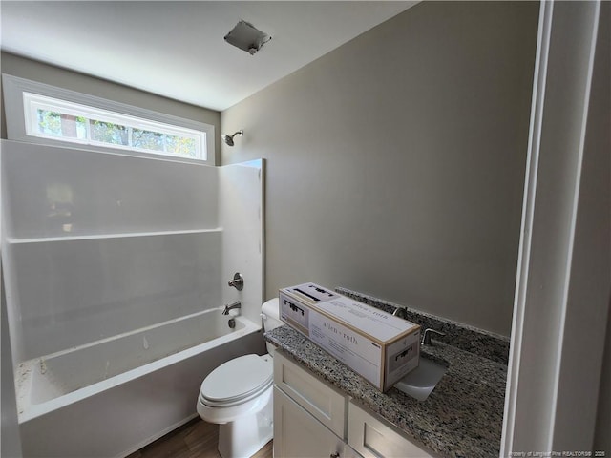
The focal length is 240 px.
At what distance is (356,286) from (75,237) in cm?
210

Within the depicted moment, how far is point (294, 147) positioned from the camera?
1.74m

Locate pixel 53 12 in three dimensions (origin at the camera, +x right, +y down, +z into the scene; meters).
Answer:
(-1.26, -1.08, 1.22)

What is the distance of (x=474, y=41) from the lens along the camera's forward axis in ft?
3.22

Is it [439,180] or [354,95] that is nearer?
[439,180]

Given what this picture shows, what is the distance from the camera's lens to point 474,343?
40.5 inches

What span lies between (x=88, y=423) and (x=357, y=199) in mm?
1924

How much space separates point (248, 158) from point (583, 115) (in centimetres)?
211

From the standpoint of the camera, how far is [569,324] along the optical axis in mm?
330

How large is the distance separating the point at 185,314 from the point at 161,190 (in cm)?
120

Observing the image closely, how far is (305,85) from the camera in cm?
164

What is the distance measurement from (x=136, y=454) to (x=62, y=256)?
142 centimetres

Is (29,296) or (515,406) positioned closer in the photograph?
(515,406)

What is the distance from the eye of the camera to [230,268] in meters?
2.48

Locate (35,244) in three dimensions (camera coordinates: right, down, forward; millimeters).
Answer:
(-1863, 109, 1683)

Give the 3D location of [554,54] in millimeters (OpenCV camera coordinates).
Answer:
(338, -236, 331)

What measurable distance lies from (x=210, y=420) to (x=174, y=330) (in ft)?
3.93

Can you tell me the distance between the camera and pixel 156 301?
220cm

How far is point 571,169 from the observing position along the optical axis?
12.6 inches

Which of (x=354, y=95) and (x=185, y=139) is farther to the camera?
(x=185, y=139)

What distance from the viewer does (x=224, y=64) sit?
164 centimetres

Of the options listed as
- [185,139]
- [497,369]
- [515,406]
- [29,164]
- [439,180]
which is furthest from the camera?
[185,139]

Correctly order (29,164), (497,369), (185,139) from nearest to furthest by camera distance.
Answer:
(497,369) → (29,164) → (185,139)
